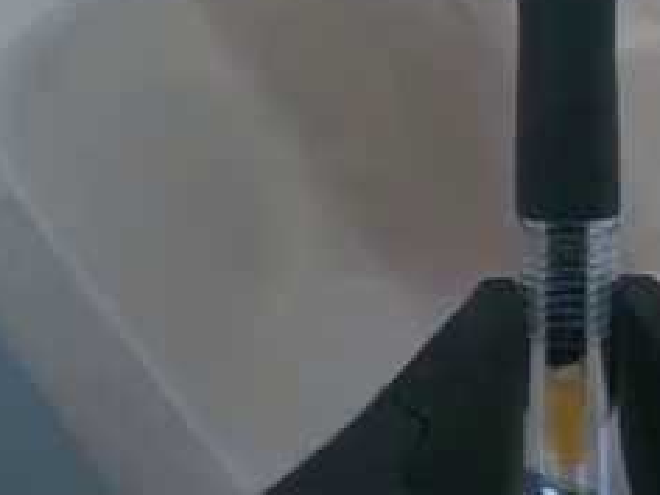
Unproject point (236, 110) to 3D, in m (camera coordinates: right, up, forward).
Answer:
(-0.015, 0.022, 0.149)

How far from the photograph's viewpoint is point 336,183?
0.492ft

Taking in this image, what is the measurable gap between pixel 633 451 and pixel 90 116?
0.328 ft

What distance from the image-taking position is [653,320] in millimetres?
88

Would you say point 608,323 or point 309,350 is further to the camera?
point 309,350

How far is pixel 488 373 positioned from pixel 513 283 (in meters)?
0.027

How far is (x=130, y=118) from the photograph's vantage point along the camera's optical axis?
5.94 inches

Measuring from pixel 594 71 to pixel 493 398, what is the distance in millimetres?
42

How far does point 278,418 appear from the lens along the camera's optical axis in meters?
0.161

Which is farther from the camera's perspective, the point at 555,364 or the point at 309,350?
the point at 309,350

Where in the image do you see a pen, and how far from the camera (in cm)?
(560,9), 9.6 cm

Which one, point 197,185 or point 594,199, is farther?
point 197,185

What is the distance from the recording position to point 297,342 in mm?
157

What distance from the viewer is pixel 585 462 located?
3.96 inches

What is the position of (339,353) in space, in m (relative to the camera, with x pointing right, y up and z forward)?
(0.002, -0.018, 0.157)

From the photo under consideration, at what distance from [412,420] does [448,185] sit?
3.22 inches

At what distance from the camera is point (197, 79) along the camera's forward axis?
14.8cm

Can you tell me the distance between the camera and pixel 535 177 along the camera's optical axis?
0.325 ft
